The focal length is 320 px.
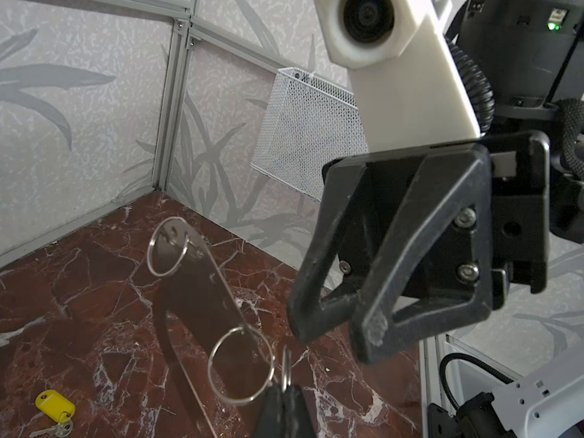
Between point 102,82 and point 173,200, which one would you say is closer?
point 102,82

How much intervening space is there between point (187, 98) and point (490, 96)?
712 mm

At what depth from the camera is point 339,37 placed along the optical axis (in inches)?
4.88

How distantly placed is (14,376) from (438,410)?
2.130 ft

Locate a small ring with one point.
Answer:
(287, 366)

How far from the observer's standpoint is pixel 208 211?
843 mm

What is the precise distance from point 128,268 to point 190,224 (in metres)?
0.19

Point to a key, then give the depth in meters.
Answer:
(55, 405), 0.370 meters

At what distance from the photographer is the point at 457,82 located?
0.13 m

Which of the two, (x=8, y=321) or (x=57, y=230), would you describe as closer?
(x=8, y=321)

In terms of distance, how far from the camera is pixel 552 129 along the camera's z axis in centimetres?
19.0

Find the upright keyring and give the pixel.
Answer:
[191,293]

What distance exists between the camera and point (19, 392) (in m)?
0.37

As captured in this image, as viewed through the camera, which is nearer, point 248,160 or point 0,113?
point 0,113

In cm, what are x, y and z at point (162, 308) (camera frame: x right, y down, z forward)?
(-22.1, 14.3, 53.1)

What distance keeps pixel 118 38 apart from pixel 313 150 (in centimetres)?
39.9

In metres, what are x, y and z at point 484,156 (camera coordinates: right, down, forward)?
(0.072, -0.022, 0.120)

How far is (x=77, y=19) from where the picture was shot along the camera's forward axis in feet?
1.56

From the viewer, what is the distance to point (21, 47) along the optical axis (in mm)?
422

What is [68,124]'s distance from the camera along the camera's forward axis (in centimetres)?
53.6
